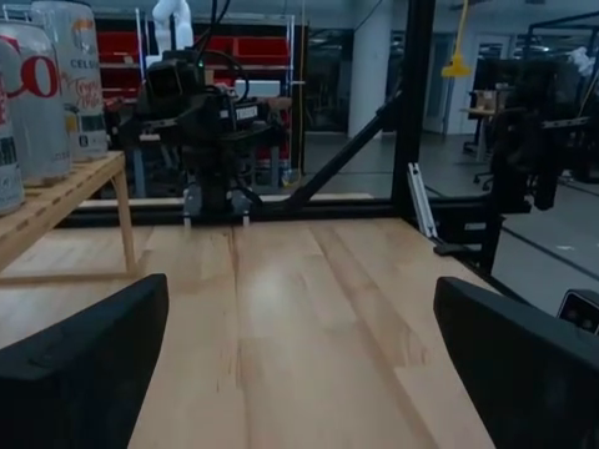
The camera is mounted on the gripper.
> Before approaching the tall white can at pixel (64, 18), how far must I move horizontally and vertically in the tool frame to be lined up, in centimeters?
21.4 to the left; 11.4 up
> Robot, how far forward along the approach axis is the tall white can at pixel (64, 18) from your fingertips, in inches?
13.0
